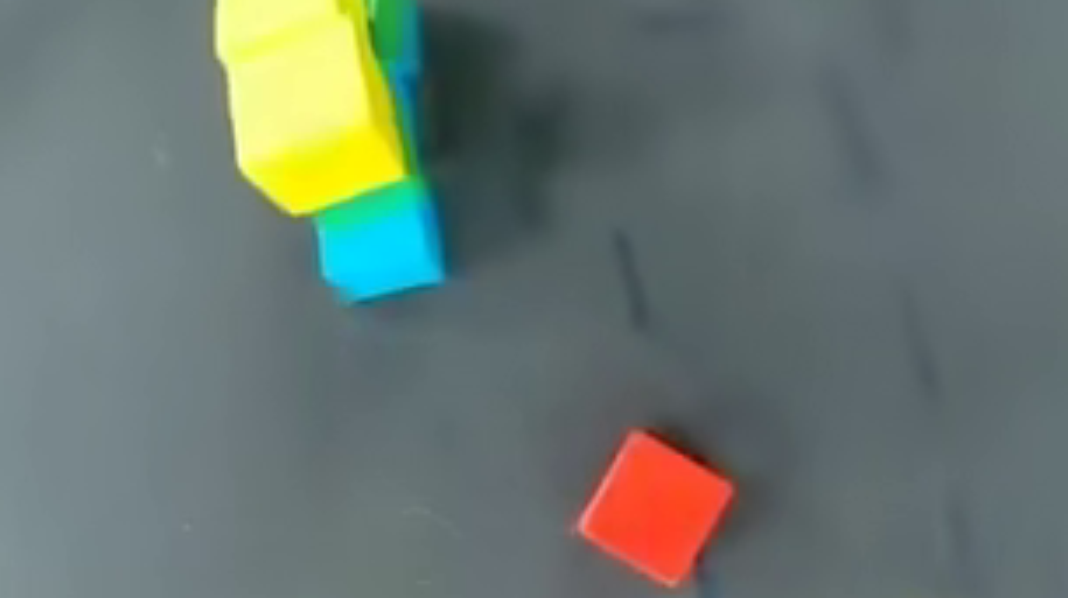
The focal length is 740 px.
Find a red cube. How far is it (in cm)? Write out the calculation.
Pixel: (656, 512)
Edges: (625, 562), (686, 457)
Span in the image = sqrt((686 - 625)^2 + (562 - 457)^2) = 121 px
True span ≈ 3.1 cm
Depth = focal length * true span / span in the image = 740 * 3.1 / 121 = 19.0 cm
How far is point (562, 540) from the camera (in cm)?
21.3
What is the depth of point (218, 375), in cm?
21.7
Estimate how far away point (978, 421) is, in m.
0.219
